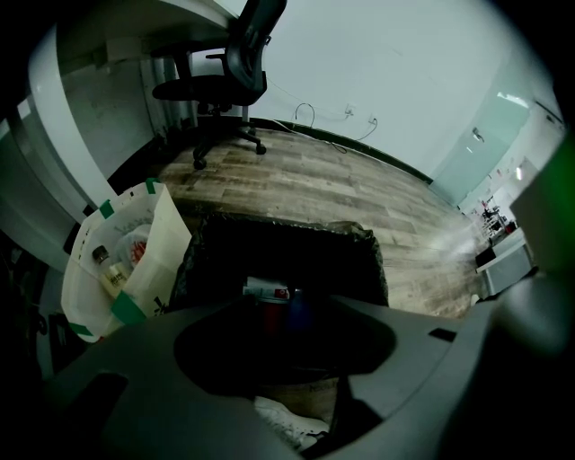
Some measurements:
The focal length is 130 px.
[request] Depth to the spot at pixel 376,177, please. Give it in mm. Roughly is fine.
[reply] Approximately 984 millimetres
[request] Find any bin. Give the pixel, then the depth in mm.
[reply] 364,260, 197 millimetres
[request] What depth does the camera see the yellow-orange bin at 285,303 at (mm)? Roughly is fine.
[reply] Not in frame
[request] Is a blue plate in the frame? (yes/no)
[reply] No
